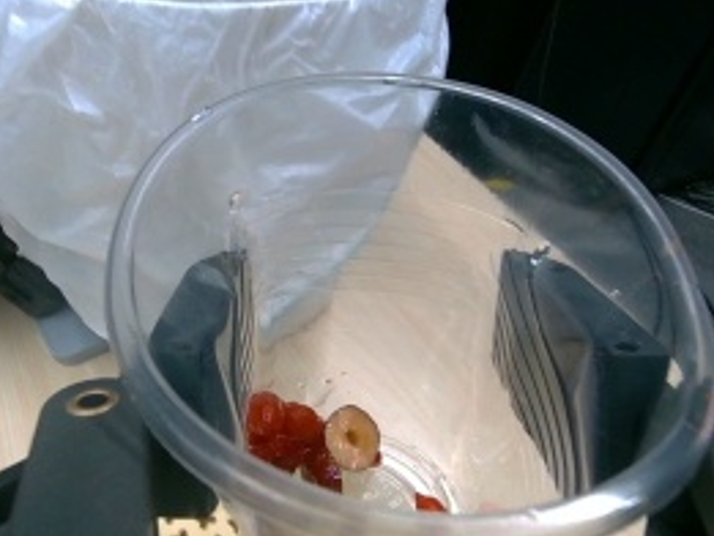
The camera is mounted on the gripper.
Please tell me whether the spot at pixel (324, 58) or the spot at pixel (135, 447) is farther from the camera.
the spot at pixel (324, 58)
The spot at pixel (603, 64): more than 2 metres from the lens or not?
no
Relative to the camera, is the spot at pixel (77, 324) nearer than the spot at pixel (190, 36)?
no
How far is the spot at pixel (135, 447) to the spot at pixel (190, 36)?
0.188 metres
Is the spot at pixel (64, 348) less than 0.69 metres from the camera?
yes
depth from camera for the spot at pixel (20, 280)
0.353 metres
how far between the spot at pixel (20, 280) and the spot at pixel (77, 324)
0.045 metres
